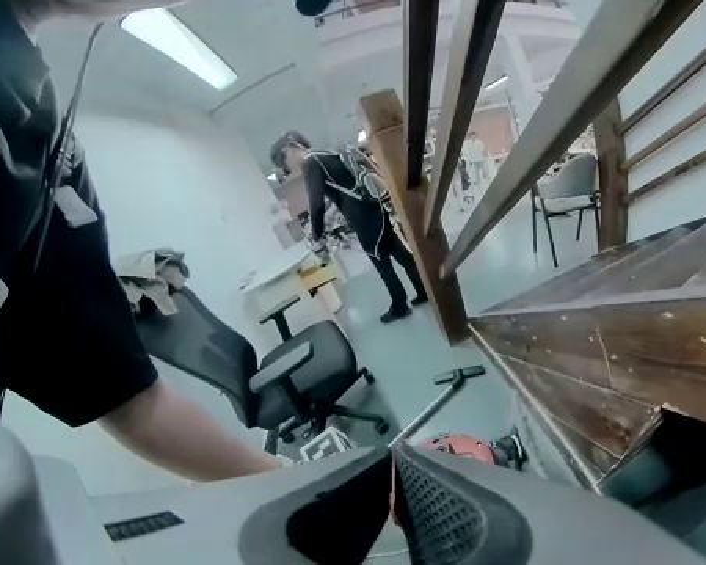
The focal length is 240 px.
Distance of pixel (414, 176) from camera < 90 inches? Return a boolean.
True
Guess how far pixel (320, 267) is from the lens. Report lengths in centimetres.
168.9 centimetres
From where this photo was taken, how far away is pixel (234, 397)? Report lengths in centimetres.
87.1 centimetres
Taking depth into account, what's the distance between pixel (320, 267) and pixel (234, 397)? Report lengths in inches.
40.5 inches
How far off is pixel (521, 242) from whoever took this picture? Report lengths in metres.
2.059 metres
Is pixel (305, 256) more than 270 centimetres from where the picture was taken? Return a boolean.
False
